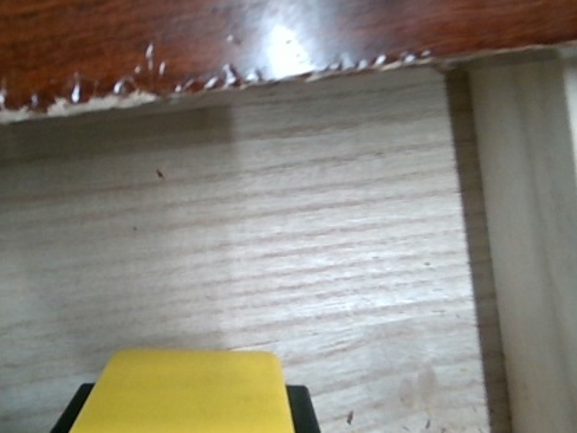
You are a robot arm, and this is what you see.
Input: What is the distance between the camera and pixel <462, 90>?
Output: 22.0 centimetres.
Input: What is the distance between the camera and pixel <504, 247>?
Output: 21.5 centimetres.
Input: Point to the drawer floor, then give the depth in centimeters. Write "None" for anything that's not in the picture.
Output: <201, 231>, 19.7 centimetres
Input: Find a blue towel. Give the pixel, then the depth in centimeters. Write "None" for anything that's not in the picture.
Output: None
